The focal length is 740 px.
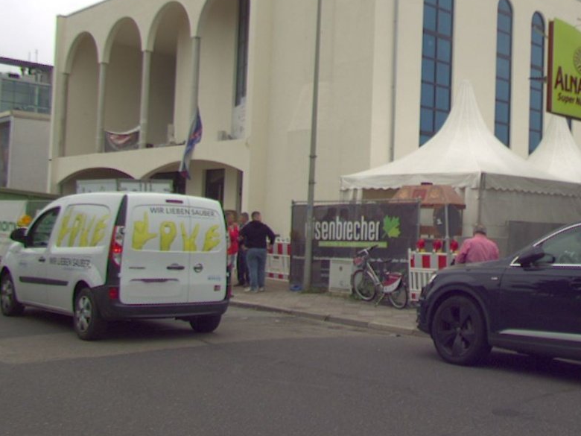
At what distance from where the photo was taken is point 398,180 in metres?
19.6

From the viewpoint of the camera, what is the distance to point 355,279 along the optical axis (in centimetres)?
1506

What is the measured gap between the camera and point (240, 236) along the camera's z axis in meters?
9.45

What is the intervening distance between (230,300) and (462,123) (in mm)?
12909

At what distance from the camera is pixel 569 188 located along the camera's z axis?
2002cm

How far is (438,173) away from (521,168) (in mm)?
2474

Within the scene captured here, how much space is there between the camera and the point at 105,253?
8985 millimetres

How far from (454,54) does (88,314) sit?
19858mm

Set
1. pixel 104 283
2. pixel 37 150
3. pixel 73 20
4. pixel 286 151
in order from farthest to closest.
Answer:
pixel 37 150
pixel 73 20
pixel 286 151
pixel 104 283

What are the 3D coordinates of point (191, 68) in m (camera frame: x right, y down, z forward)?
(-4.42, -6.61, 34.69)

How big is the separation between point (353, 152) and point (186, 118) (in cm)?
1278

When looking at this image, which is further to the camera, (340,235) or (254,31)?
(254,31)

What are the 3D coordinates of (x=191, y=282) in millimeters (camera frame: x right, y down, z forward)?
(-1113, 722, 9011)

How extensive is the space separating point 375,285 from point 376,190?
628 centimetres

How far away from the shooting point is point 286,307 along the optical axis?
46.9 feet

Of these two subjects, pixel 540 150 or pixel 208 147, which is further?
pixel 208 147

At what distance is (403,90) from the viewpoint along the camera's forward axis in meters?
24.5

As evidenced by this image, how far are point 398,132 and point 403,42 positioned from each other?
2.95 m

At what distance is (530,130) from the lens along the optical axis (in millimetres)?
29303

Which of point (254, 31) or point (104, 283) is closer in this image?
point (104, 283)

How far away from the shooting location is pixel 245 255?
9.49 metres

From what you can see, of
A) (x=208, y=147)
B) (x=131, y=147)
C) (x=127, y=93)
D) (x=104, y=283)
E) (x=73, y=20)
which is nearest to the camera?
(x=104, y=283)

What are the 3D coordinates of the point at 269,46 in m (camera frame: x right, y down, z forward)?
(-0.75, -6.17, 27.80)
